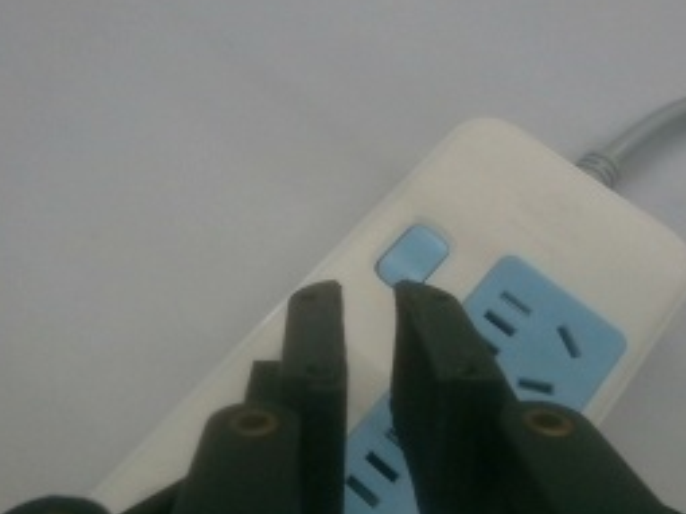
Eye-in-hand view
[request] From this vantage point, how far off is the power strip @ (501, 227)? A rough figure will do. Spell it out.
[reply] fourteen centimetres
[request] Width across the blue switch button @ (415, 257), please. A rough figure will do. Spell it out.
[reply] one centimetre
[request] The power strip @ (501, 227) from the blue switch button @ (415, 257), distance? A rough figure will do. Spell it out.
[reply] two centimetres
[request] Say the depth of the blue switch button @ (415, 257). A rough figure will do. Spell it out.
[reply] fourteen centimetres
